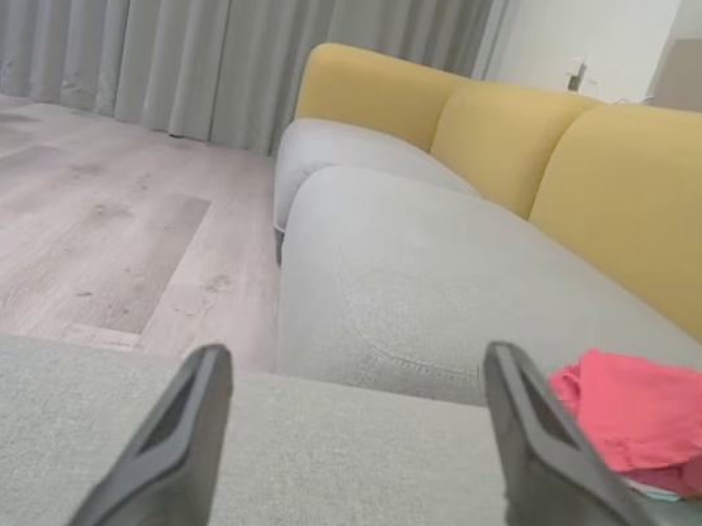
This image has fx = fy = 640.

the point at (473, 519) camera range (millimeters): 317
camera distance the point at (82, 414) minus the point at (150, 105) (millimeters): -3128
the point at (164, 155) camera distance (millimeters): 2885
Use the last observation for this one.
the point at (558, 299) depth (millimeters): 850
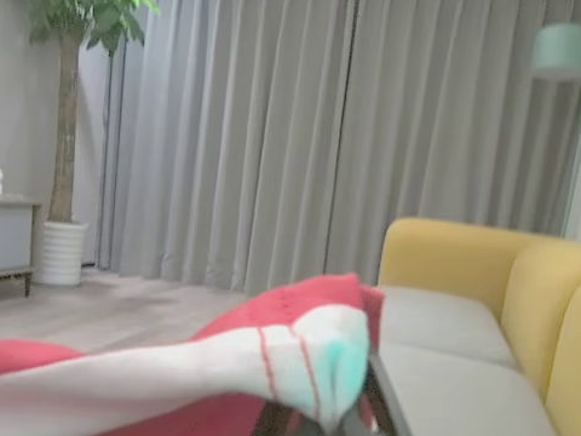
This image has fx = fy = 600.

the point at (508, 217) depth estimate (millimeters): 3389
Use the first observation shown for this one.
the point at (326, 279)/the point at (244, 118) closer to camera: point at (326, 279)
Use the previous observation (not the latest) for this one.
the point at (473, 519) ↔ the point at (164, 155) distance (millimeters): 2783
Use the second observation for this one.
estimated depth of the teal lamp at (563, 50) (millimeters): 2836
